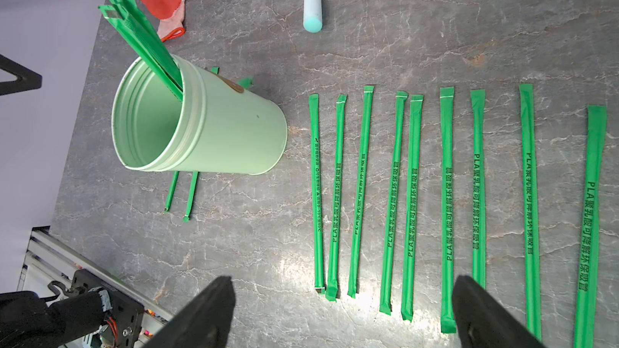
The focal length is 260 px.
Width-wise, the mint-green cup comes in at 9.4 cm.
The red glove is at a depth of 49.0 cm.
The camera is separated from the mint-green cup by 25.8 cm.
